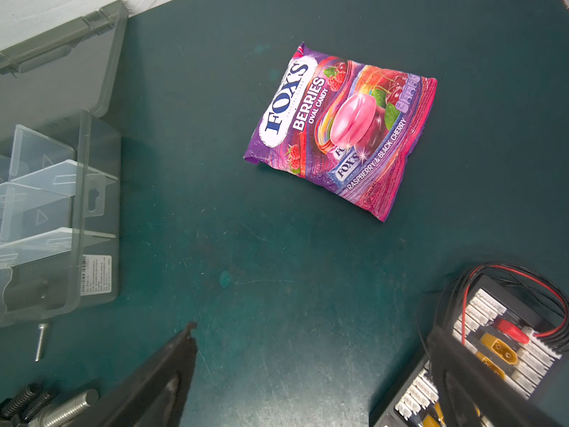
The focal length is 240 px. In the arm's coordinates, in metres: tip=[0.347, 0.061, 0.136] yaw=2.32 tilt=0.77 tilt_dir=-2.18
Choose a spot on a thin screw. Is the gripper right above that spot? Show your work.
Thin screw: pixel (40, 345)
Where the gripper would land: (338, 309)
Gap right in the image ≈ -0.316 m
Gap up in the image ≈ -0.035 m
Image right, in the arm's axes = (cos(yaw), sin(yaw)) = (cos(2.32), sin(2.32)) = (-0.681, 0.732)
Image up, in the arm's axes = (-sin(yaw), cos(yaw)) = (-0.732, -0.681)
Move = gap right × image right + gap up × image up = -0.316 × (-0.681, 0.732) + (-0.035) × (-0.732, -0.681) = (0.241, -0.207) m
Goal = tip + move = (0.347, 0.061) + (0.241, -0.207) = (0.588, -0.146) m
Length of the move = √(0.241² + (-0.207)²) = 0.318 m
Lined up (within 0.02 m)? 0.318 ≥ 0.02, so no
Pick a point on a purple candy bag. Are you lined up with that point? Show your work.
Purple candy bag: pixel (340, 129)
Where the gripper would land: (338, 309)
Gap right in the image ≈ 0.010 m
Gap up in the image ≈ 0.145 m
Image right, in the arm's axes = (cos(yaw), sin(yaw)) = (cos(2.32), sin(2.32)) = (-0.681, 0.732)
Image up, in the arm's axes = (-sin(yaw), cos(yaw)) = (-0.732, -0.681)
Move = gap right × image right + gap up × image up = 0.010 × (-0.681, 0.732) + 0.145 × (-0.732, -0.681) = (-0.113, -0.091) m
Goal = tip + move = (0.347, 0.061) + (-0.113, -0.091) = (0.234, -0.030) m
Length of the move = √((-0.113)² + (-0.091)²) = 0.145 m
Lined up (within 0.02 m)? 0.145 ≥ 0.02, so no
